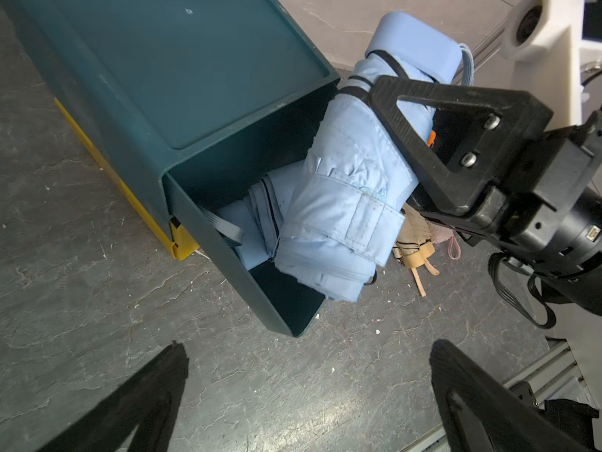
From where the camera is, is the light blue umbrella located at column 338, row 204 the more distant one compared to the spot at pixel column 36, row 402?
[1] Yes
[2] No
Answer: 2
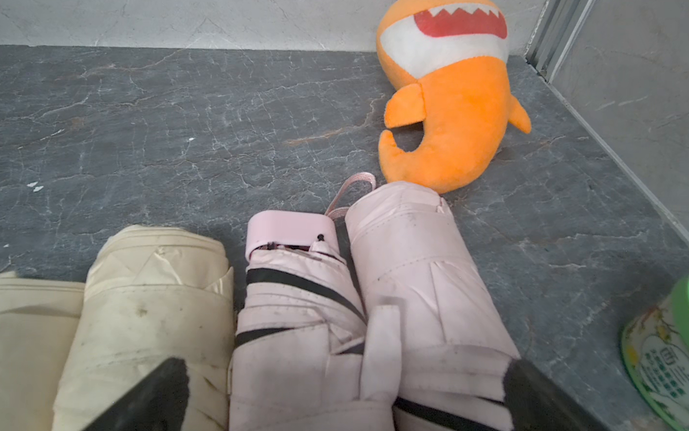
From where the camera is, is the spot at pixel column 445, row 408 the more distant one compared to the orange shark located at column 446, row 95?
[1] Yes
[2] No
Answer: 2
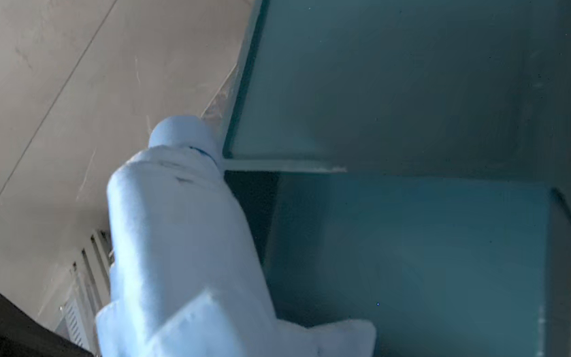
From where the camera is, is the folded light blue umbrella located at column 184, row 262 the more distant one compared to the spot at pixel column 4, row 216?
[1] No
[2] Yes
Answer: 1
